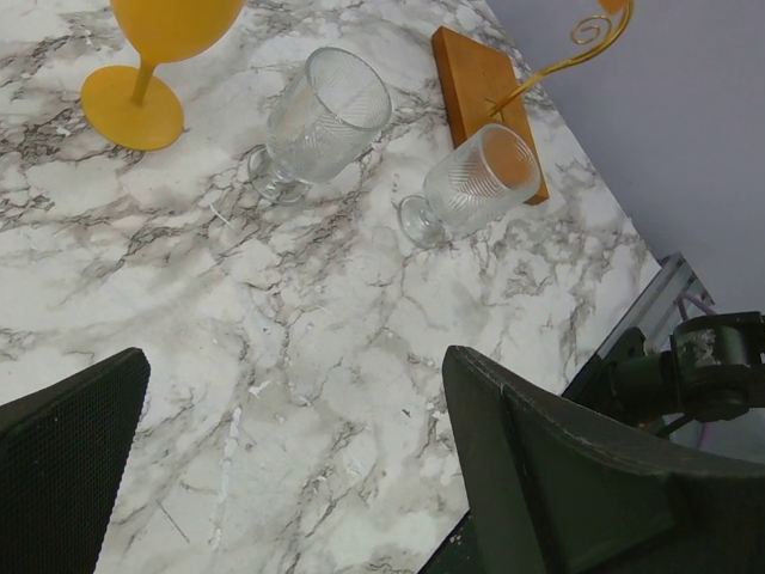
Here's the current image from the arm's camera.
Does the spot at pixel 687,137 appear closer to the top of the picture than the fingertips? yes
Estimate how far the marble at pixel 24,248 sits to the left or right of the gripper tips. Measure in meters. 0.174 m to the left
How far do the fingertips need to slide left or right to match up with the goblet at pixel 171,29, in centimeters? 7.3 cm to the left
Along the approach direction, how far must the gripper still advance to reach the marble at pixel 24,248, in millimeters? 145 mm
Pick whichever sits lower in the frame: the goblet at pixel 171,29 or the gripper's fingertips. the gripper's fingertips
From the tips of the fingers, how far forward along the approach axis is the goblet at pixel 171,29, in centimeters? 21.4 cm
